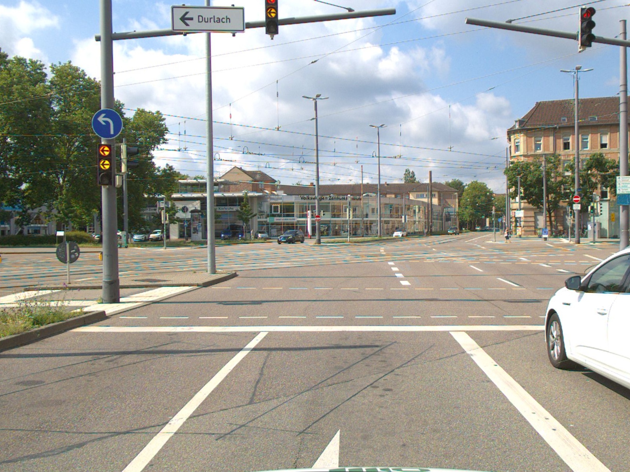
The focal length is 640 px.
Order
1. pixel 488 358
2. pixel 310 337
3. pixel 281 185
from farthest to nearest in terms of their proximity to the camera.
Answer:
pixel 281 185
pixel 310 337
pixel 488 358

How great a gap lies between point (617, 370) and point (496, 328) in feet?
14.4

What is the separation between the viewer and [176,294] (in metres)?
15.2

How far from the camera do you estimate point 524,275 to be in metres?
22.1

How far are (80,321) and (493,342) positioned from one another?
640 centimetres

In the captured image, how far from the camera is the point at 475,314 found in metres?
11.9

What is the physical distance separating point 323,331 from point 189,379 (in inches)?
141

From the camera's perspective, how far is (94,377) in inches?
264

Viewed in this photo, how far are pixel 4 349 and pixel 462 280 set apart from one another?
14597 mm

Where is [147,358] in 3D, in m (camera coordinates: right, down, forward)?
(-2.01, 1.40, 7.75)

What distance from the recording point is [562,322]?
285 inches

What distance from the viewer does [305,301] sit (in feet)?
46.6

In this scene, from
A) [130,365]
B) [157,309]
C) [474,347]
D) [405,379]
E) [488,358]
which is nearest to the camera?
[405,379]

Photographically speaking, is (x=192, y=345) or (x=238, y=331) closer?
(x=192, y=345)

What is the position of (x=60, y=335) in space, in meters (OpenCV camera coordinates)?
(-3.66, 1.37, 9.35)

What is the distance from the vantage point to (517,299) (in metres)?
14.7

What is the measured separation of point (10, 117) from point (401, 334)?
206 ft

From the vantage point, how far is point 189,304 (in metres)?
13.4

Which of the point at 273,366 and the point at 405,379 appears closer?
the point at 405,379

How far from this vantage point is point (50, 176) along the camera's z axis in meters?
71.1

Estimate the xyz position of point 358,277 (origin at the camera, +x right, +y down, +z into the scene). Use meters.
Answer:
(1.49, 1.34, 21.58)

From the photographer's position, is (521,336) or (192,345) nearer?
(192,345)

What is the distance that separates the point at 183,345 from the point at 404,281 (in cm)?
1195
